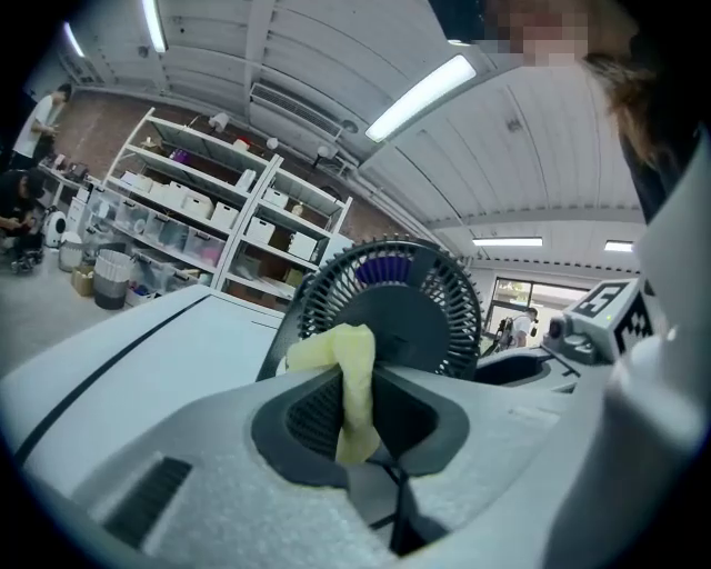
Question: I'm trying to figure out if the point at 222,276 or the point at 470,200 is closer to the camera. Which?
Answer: The point at 222,276.

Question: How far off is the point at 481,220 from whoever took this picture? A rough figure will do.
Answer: 2.4 m.

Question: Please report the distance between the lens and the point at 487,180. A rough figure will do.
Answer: 1.7 m.

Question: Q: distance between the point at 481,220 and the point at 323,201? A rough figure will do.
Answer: 2.6 m.

